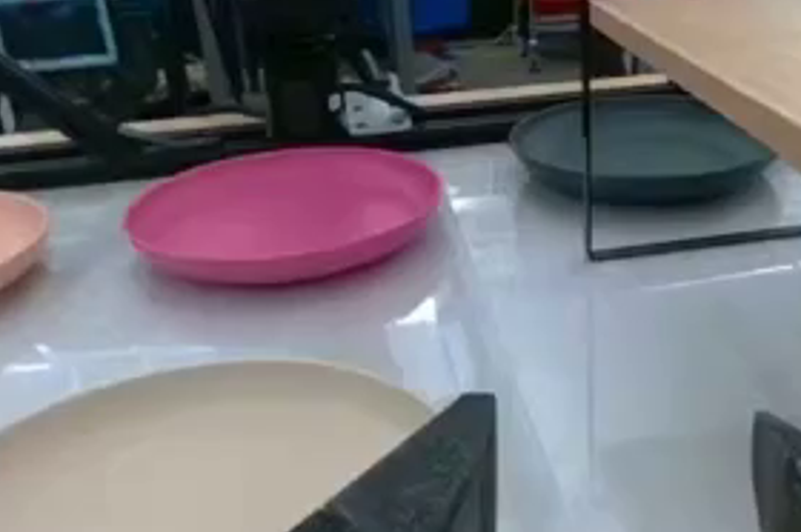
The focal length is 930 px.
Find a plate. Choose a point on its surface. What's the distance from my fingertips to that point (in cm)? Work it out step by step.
Where the fingertips would meet: at (610, 426), depth ~ 10.9 cm
Plate: at (273, 218), depth ~ 59.6 cm
Forward = object depth - fingertip depth = 59.6 - 10.9 = 48.7 cm
Right of the fingertips ~ -17.0 cm
Down from the fingertips ~ -5.0 cm
Distance = sqrt(forward**2 + right**2 + down**2) = sqrt(48.7**2 + (-17.0)**2 + (-5.0)**2) = 51.8 cm
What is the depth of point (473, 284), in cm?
51.5
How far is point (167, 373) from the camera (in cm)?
40.3
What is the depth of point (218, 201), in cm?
60.5
